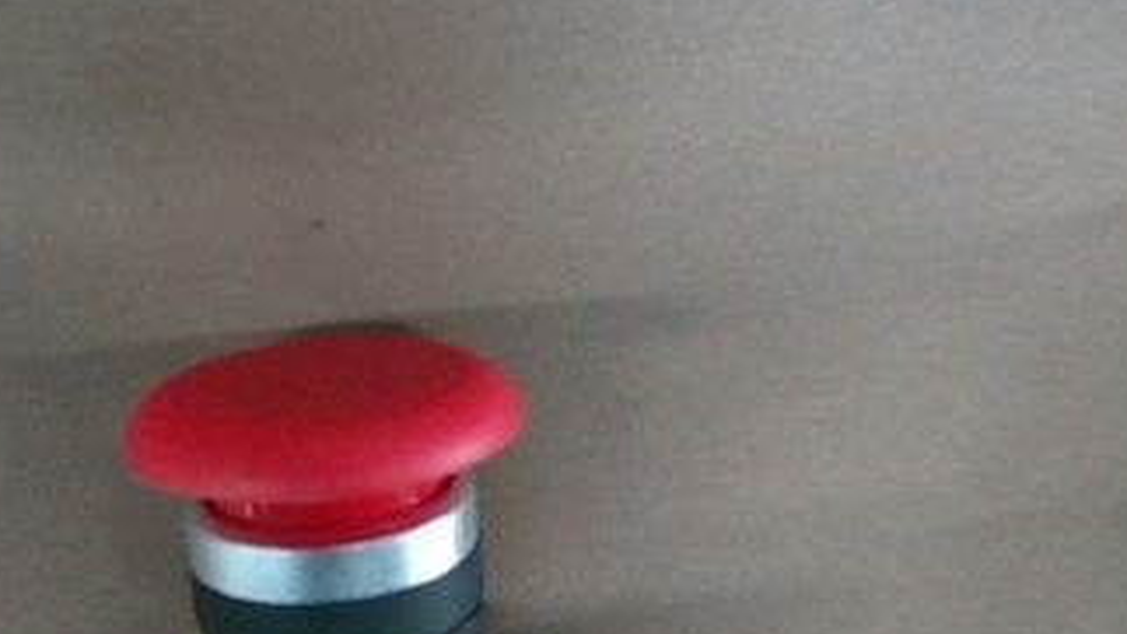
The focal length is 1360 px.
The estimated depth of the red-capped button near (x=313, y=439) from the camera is 12.3 centimeters.
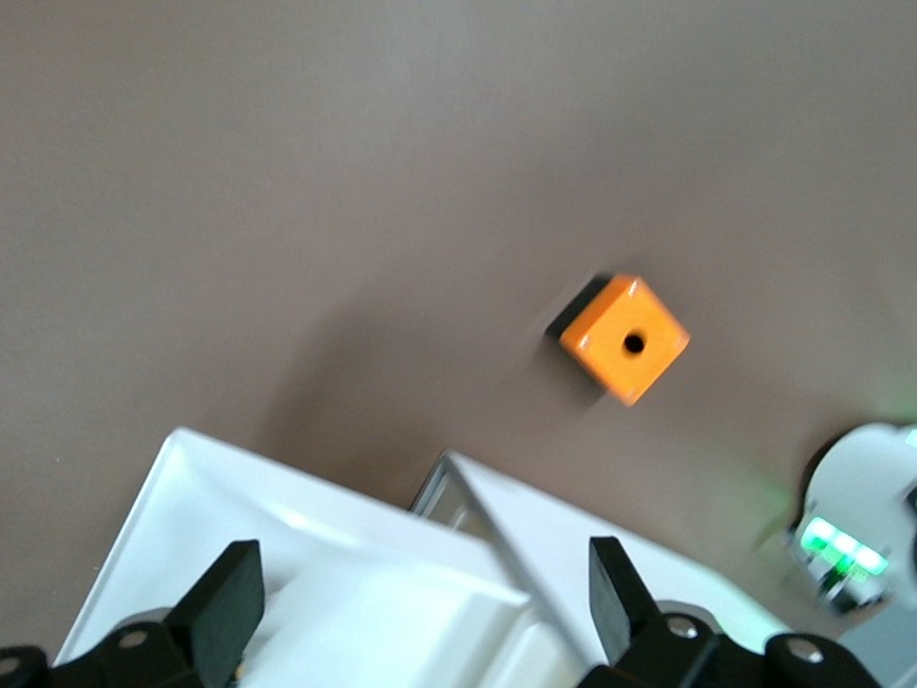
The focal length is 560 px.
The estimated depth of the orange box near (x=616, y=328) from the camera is 44.3 centimeters.
